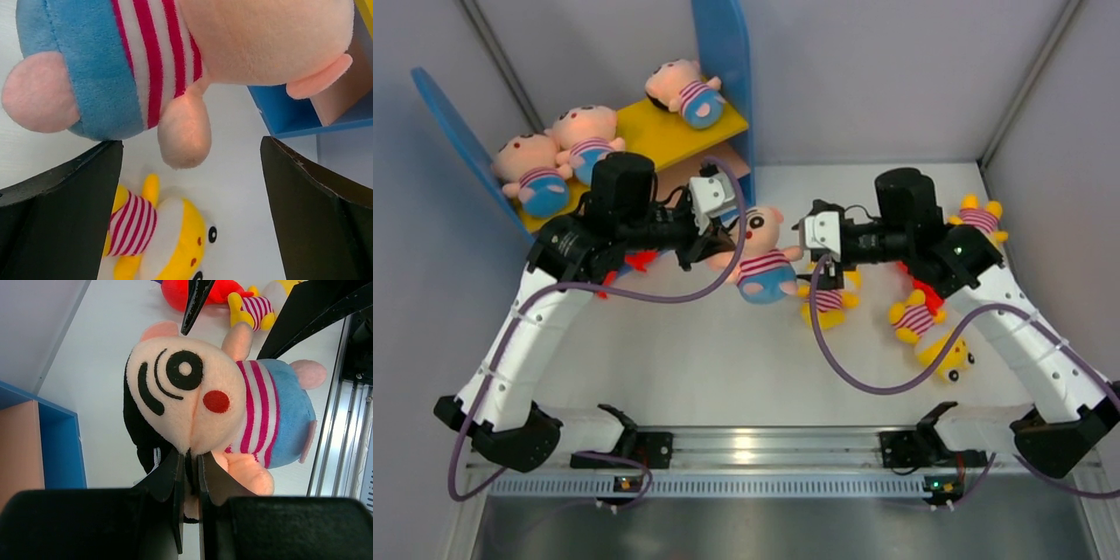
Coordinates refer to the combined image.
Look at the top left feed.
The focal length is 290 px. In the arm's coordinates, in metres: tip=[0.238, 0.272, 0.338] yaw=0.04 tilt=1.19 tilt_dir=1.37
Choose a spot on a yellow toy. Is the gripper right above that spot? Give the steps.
Yellow toy: pixel (158, 239)
Going straight down, the gripper lands at: (79, 166)
Offset right in the picture ≈ 0.095 m
Offset up in the picture ≈ -0.095 m
Picture right, in the arm's axes = (cos(yaw), sin(yaw)) = (cos(0.04), sin(0.04)) = (0.999, 0.040)
Picture up, in the arm's axes = (-sin(yaw), cos(yaw)) = (-0.040, 0.999)
Move = offset right × picture right + offset up × picture up = 0.095 × (0.999, 0.040) + (-0.095) × (-0.040, 0.999) = (0.099, -0.091) m
Target = tip + move = (0.238, 0.272) + (0.099, -0.091) = (0.337, 0.181) m
Distance to move = √(0.099² + (-0.091)²) = 0.134 m
Lined up (within 0.02 m)? 0.134 ≥ 0.02, so no
